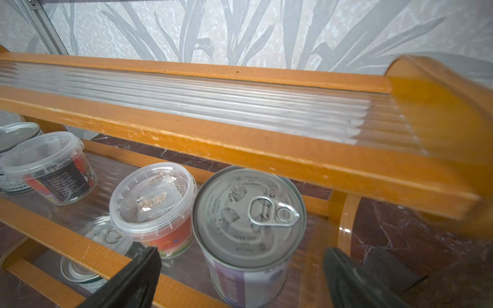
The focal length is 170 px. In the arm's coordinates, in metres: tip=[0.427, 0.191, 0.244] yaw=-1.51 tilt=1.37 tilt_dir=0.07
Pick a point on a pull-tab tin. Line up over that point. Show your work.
Pull-tab tin: at (249, 214)
Where the gripper would land: (242, 255)
Gap right in the picture ≈ 0.005 m
Gap up in the picture ≈ 0.023 m
Picture right, in the arm's axes = (cos(yaw), sin(yaw)) = (cos(-1.51), sin(-1.51)) = (0.061, -0.998)
Picture up, in the arm's axes = (-sin(yaw), cos(yaw)) = (0.998, 0.061)
Move = gap right · picture right + gap up · picture up = 0.005 · (0.061, -0.998) + 0.023 · (0.998, 0.061) = (0.023, -0.004) m
Goal = tip + move = (0.427, 0.191) + (0.023, -0.004) = (0.450, 0.187) m
Length of the move = √(0.023² + (-0.004)²) = 0.023 m
Lined up already (within 0.02 m)? 0.023 ≥ 0.02, so no
